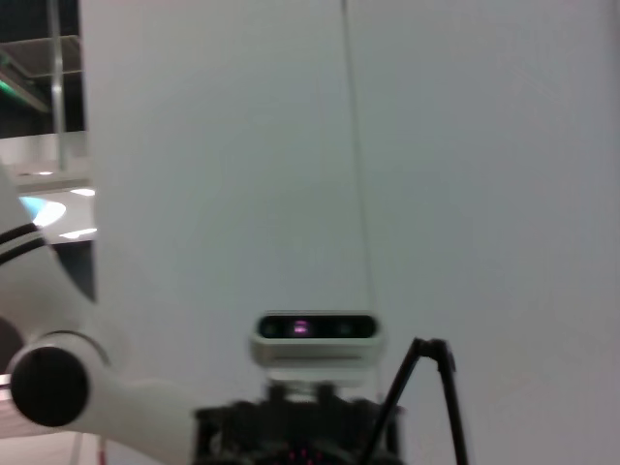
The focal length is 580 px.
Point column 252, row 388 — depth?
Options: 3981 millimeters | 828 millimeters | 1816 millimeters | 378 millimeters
828 millimeters
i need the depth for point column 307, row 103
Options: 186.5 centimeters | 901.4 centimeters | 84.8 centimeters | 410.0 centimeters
84.8 centimeters
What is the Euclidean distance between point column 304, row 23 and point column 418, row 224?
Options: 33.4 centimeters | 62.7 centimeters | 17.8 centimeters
33.4 centimeters
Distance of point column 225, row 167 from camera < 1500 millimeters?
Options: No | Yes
Yes
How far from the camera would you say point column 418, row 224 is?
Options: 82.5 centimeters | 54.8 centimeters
82.5 centimeters
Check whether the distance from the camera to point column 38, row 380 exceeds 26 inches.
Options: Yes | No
No
